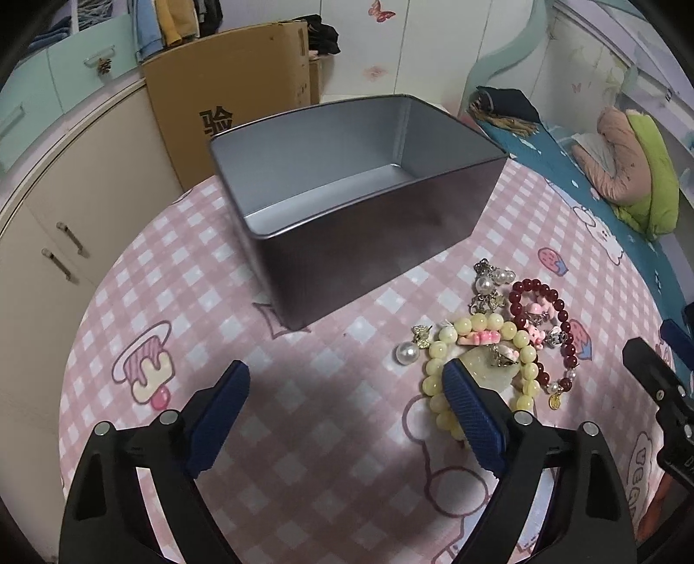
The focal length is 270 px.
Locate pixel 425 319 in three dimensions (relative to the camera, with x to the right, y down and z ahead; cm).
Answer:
(4.1, 1.5, 14.0)

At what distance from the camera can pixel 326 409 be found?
0.374ft

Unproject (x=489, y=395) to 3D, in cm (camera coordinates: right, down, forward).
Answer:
(5.0, 3.7, 8.1)

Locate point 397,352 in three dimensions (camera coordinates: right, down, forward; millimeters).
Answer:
(23, 29, 125)

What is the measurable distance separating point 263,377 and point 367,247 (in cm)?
7.7

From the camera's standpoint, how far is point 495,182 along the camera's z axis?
0.433ft

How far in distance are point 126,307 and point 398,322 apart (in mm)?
174

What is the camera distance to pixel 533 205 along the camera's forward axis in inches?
7.93

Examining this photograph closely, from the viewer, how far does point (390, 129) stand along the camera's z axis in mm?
177

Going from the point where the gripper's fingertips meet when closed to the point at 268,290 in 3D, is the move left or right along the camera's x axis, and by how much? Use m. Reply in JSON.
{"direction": "left", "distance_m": 0.033}

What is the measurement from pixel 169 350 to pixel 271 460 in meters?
0.08

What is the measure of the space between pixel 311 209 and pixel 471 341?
132 mm

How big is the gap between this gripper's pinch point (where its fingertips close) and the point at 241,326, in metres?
0.06

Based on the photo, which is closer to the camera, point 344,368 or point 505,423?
point 505,423

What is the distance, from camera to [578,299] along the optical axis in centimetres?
15.0

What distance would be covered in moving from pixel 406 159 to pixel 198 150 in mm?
781

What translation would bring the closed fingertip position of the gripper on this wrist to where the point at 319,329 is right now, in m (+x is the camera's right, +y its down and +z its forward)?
(-0.015, -0.016, 0.004)

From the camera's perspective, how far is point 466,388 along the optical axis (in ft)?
0.29

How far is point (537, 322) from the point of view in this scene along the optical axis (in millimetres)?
134

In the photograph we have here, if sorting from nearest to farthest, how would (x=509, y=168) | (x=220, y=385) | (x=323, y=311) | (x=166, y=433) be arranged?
(x=166, y=433)
(x=220, y=385)
(x=323, y=311)
(x=509, y=168)

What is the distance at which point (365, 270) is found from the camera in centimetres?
12.7

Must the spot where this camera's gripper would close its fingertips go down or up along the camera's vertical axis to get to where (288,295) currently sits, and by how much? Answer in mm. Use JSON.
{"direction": "up", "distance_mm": 33}

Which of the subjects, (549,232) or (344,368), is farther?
(549,232)

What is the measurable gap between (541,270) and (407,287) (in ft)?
0.36

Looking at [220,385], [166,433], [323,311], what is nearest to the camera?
[166,433]

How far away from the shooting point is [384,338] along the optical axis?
5.25 inches
